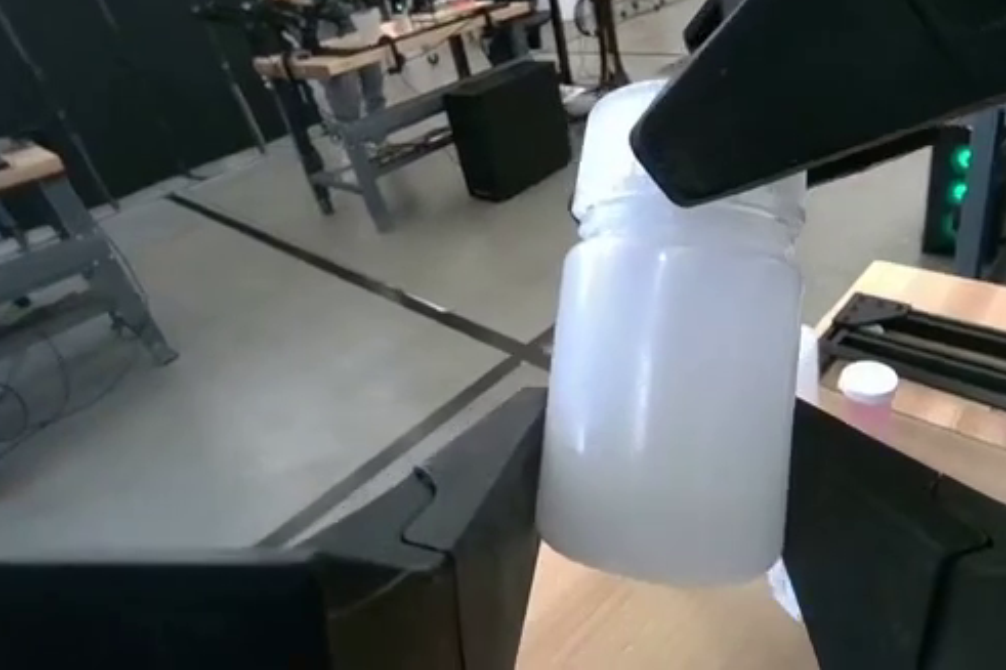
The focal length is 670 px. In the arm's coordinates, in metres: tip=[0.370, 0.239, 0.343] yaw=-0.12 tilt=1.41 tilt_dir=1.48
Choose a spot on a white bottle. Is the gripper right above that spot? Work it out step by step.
White bottle: pixel (662, 505)
Going straight down, the gripper lands at: (666, 422)
Error right in the picture: about -0.002 m
Error up in the picture: about -0.026 m
Picture right, in the arm's axes = (cos(yaw), sin(yaw)) = (cos(-0.12), sin(-0.12)) = (0.993, -0.120)
Picture up, in the arm's axes = (-sin(yaw), cos(yaw)) = (0.120, 0.993)
Move = error right * picture right + error up * picture up = -0.002 * (0.993, -0.120) + (-0.026) * (0.120, 0.993) = (-0.005, -0.026) m
New position = tip + move = (0.370, 0.239) + (-0.005, -0.026) = (0.365, 0.213) m
Distance to move = sqrt((-0.005)^2 + (-0.026)^2) = 0.026 m
Lined up (within 0.02 m)? 0.026 >= 0.02, so no
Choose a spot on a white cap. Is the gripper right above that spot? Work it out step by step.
White cap: pixel (867, 382)
Going straight down, the gripper lands at: (666, 422)
Error right in the picture: about 0.098 m
Error up in the picture: about 0.183 m
Picture right, in the arm's axes = (cos(yaw), sin(yaw)) = (cos(-0.12), sin(-0.12)) = (0.993, -0.120)
Picture up, in the arm's axes = (-sin(yaw), cos(yaw)) = (0.120, 0.993)
Move = error right * picture right + error up * picture up = 0.098 * (0.993, -0.120) + 0.183 * (0.120, 0.993) = (0.119, 0.170) m
New position = tip + move = (0.370, 0.239) + (0.119, 0.170) = (0.489, 0.409) m
Distance to move = sqrt(0.119^2 + 0.170^2) = 0.208 m
Lined up (within 0.02 m)? 0.208 >= 0.02, so no
